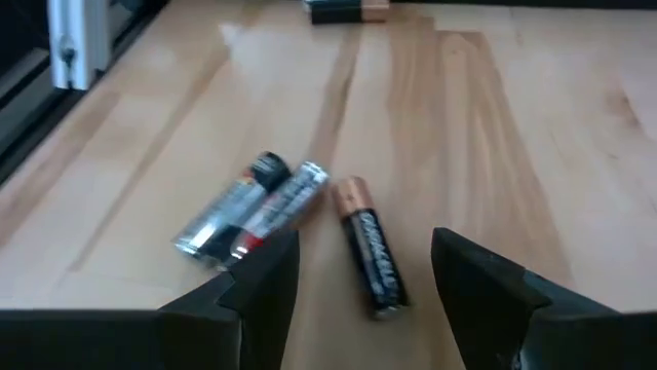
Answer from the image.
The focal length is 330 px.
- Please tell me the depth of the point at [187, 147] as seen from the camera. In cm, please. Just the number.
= 15.3
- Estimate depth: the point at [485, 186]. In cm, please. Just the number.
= 13.1
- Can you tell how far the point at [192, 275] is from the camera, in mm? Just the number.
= 116
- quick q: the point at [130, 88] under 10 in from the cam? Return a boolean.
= True
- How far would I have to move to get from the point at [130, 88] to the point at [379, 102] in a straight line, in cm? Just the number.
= 13.6
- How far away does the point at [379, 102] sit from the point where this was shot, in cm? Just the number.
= 16.3
